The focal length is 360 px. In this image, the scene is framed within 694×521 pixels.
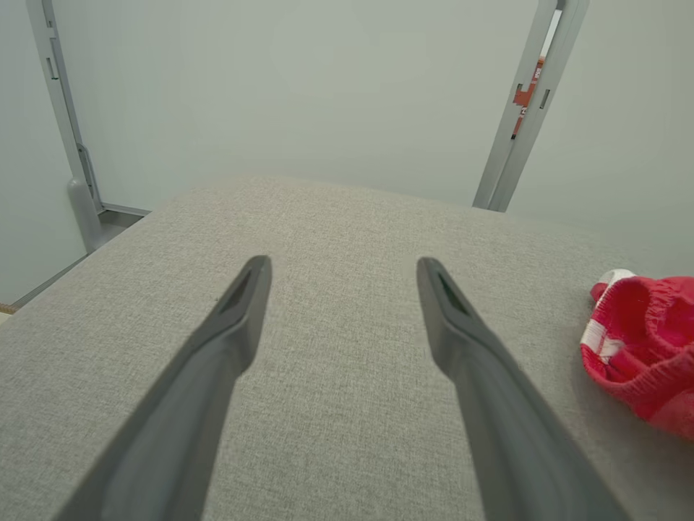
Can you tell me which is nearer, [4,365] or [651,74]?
[4,365]

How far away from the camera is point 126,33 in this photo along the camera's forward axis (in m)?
0.685

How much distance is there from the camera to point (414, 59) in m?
0.655

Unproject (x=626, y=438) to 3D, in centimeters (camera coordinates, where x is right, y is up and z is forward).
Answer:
(17.0, -10.8, 21.6)

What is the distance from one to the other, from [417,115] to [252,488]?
27.41 inches

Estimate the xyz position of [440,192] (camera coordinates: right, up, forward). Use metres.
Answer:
(0.207, 0.151, 0.786)

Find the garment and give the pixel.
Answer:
[687,346]

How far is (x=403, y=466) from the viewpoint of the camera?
192 millimetres

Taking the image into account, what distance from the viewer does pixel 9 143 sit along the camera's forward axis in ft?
1.692

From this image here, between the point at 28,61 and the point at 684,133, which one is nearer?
the point at 28,61

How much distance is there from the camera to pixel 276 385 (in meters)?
0.219

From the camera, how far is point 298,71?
0.691m

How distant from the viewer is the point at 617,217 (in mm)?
755

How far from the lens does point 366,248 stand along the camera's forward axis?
1.133 feet

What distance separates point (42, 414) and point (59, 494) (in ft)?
0.166

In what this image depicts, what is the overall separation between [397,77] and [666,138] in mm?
524

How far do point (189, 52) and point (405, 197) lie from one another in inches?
22.44

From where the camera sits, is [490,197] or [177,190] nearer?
[490,197]
